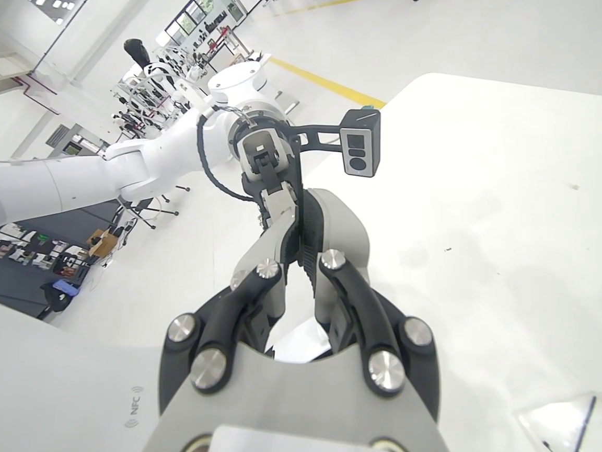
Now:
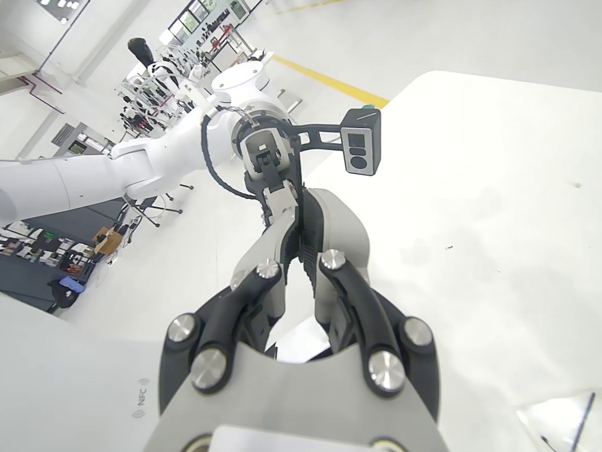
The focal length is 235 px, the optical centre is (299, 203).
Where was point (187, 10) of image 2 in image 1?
[184, 12]
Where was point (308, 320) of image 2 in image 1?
[307, 322]
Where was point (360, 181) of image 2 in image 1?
[359, 183]
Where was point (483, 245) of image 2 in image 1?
[481, 247]
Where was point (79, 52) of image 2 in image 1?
[75, 53]
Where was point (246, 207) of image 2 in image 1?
[243, 209]
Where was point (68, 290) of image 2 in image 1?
[62, 293]
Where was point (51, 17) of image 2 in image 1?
[47, 17]
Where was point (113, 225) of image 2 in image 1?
[108, 227]
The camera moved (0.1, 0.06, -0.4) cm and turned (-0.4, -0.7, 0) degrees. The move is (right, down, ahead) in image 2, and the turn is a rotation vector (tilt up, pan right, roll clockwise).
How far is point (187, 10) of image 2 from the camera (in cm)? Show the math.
Match in image 1: (184, 12)
Lens distortion: small
Corrected for the turn = (184, 12) rotated by (0.4, 0.7, 0) degrees = (187, 10)
Parallax in x = 187 - 187 = 0 px, too small to triangulate
Estimated depth ≈ 576.7 cm
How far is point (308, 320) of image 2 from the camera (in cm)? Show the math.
Match in image 1: (307, 322)
Lens distortion: small
Corrected for the turn = (307, 322) rotated by (0.4, 0.7, 0) degrees = (310, 320)
Parallax in x = 310 - 308 = 2 px, too small to triangulate
Estimated depth ≈ 87.2 cm
